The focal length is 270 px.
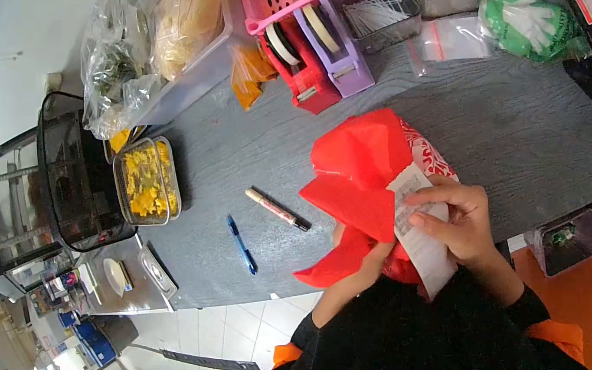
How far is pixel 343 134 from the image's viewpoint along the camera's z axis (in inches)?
11.35

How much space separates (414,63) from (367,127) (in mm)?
182

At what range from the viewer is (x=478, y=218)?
19.0cm

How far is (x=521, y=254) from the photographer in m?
0.854

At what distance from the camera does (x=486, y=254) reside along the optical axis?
190 mm

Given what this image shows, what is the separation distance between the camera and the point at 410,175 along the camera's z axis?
0.208 m

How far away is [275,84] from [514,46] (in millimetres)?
422

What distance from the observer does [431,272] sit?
0.215 metres

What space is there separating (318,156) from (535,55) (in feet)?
1.270

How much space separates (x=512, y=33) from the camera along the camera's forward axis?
0.843ft

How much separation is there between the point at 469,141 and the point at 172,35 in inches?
18.87

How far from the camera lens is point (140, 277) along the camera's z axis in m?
0.849

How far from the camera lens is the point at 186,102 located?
555 mm

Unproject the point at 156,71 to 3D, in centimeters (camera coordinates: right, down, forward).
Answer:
(-23.7, -18.4, 36.9)

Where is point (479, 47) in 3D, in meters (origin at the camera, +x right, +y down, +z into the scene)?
(0.267, -0.218, 0.295)

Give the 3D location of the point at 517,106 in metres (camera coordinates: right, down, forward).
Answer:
(0.330, -0.128, 0.289)
